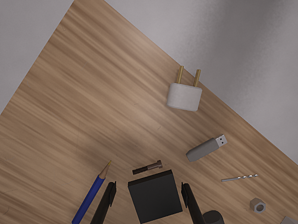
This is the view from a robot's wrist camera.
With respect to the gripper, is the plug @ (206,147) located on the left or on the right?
Relative to the gripper, the plug @ (206,147) is on the right.

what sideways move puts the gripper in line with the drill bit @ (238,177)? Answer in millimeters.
To be in line with the drill bit @ (238,177), the fingertips should slide 117 mm to the right.

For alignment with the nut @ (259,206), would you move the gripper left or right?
Aligning the TCP with the nut @ (259,206) requires a shift to the right.

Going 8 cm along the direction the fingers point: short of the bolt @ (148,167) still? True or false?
false

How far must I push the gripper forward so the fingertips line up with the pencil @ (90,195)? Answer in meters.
Only counting the approach direction, the pencil @ (90,195) is forward of the fingertip plane by 0.033 m.

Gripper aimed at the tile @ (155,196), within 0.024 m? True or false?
false

